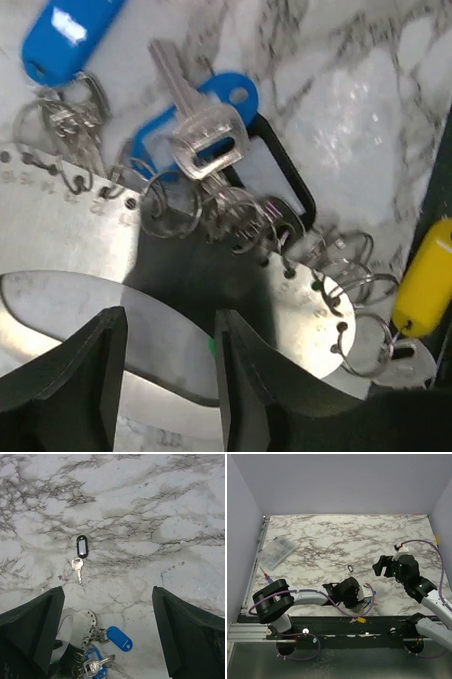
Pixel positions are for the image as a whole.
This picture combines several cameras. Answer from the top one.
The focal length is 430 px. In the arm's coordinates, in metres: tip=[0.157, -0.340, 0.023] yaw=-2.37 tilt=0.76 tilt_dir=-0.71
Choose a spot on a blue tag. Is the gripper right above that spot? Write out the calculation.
Blue tag: pixel (72, 32)
Spot straight below the gripper: (173, 312)
Offset right in the picture: about -0.032 m
Offset up in the picture: about 0.099 m
Picture right, in the arm's axes = (cos(yaw), sin(yaw)) = (cos(-2.37), sin(-2.37)) = (-0.717, -0.697)
Picture up, in the arm's axes = (-sin(yaw), cos(yaw)) = (0.697, -0.717)
Move = offset right * picture right + offset up * picture up = -0.032 * (-0.717, -0.697) + 0.099 * (0.697, -0.717) = (0.092, -0.049) m
Target = tip + move = (0.157, -0.340) + (0.092, -0.049) = (0.249, -0.389) m
Length of the move = sqrt(0.092^2 + (-0.049)^2) = 0.104 m
Lined up (within 0.02 m)? 0.104 >= 0.02, so no
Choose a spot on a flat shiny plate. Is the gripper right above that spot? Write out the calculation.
Flat shiny plate: pixel (45, 233)
Spot straight below the gripper: (173, 312)
Offset right in the picture: about -0.048 m
Offset up in the picture: about 0.030 m
Picture right, in the arm's axes = (cos(yaw), sin(yaw)) = (cos(-2.37), sin(-2.37)) = (-0.717, -0.697)
Picture up, in the arm's axes = (-sin(yaw), cos(yaw)) = (0.697, -0.717)
Move = offset right * picture right + offset up * picture up = -0.048 * (-0.717, -0.697) + 0.030 * (0.697, -0.717) = (0.055, 0.012) m
Target = tip + move = (0.157, -0.340) + (0.055, 0.012) = (0.212, -0.328) m
Length of the move = sqrt(0.055^2 + 0.012^2) = 0.056 m
Lined up (within 0.02 m)? 0.056 >= 0.02, so no
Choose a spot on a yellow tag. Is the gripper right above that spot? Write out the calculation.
Yellow tag: pixel (433, 271)
Spot straight below the gripper: (173, 312)
Offset right in the picture: about 0.096 m
Offset up in the picture: about 0.015 m
Picture right, in the arm's axes = (cos(yaw), sin(yaw)) = (cos(-2.37), sin(-2.37)) = (-0.717, -0.697)
Picture up, in the arm's axes = (-sin(yaw), cos(yaw)) = (0.697, -0.717)
Move = offset right * picture right + offset up * picture up = 0.096 * (-0.717, -0.697) + 0.015 * (0.697, -0.717) = (-0.058, -0.078) m
Target = tip + move = (0.157, -0.340) + (-0.058, -0.078) = (0.099, -0.418) m
Length of the move = sqrt((-0.058)^2 + (-0.078)^2) = 0.097 m
Lined up (within 0.02 m)? 0.097 >= 0.02, so no
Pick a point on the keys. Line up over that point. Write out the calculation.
Keys: pixel (196, 130)
Spot straight below the gripper: (173, 312)
Offset right in the picture: about 0.010 m
Offset up in the picture: about 0.064 m
Picture right, in the arm's axes = (cos(yaw), sin(yaw)) = (cos(-2.37), sin(-2.37)) = (-0.717, -0.697)
Picture up, in the arm's axes = (-sin(yaw), cos(yaw)) = (0.697, -0.717)
Move = offset right * picture right + offset up * picture up = 0.010 * (-0.717, -0.697) + 0.064 * (0.697, -0.717) = (0.037, -0.053) m
Target = tip + move = (0.157, -0.340) + (0.037, -0.053) = (0.194, -0.393) m
Length of the move = sqrt(0.037^2 + (-0.053)^2) = 0.065 m
Lined up already (within 0.02 m)? 0.065 >= 0.02, so no
